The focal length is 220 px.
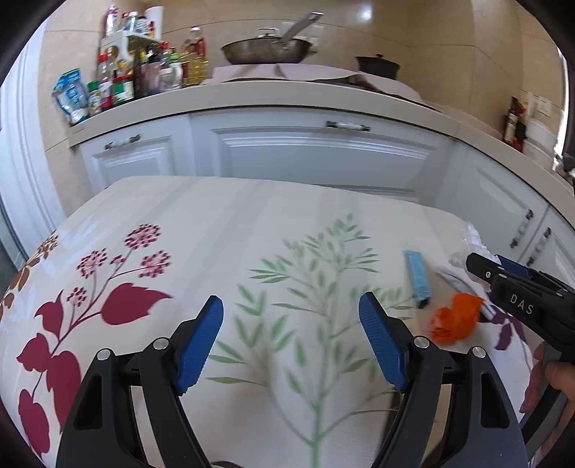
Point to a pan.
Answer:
[266, 50]

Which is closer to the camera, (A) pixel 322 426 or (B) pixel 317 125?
(A) pixel 322 426

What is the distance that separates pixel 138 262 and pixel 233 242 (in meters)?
0.116

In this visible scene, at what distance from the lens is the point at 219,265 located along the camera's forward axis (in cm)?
21.5

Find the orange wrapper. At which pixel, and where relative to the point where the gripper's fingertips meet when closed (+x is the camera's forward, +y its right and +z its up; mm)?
[454, 320], offset (6, 136, -30)

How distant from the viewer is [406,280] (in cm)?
20.8

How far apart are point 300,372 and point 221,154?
520mm

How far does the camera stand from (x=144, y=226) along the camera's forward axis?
259mm

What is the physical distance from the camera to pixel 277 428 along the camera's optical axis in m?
0.104

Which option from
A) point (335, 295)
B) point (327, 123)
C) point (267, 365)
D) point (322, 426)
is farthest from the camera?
point (327, 123)

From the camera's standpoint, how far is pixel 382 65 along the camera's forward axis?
1.870 ft

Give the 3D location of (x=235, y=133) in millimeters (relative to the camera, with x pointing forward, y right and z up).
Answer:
(479, -132, 264)

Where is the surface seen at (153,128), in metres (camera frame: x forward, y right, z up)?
(0.414, -0.336, 0.278)

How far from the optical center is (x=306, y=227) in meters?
0.271

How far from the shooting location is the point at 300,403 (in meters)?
0.119

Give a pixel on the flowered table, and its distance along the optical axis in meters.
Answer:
[215,234], 0.253 meters

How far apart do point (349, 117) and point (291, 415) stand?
57.7 centimetres

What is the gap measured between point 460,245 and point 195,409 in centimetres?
37.2

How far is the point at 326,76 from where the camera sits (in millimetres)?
443

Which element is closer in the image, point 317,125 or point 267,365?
point 267,365

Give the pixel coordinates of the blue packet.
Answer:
(416, 277)
